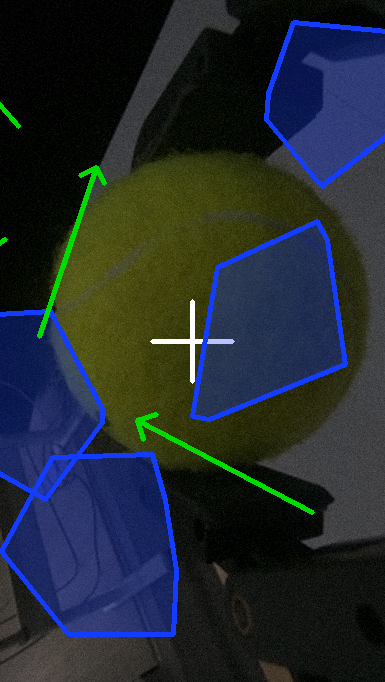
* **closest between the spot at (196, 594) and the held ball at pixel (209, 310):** The held ball at pixel (209, 310).
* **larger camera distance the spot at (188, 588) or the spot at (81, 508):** The spot at (81, 508).
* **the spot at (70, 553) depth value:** 7 ft.
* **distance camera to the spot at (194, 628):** 4 ft.
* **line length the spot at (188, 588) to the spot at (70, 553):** 3 ft.
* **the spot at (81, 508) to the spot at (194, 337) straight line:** 7 ft.
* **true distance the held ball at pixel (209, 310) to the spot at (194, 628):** 5 ft.
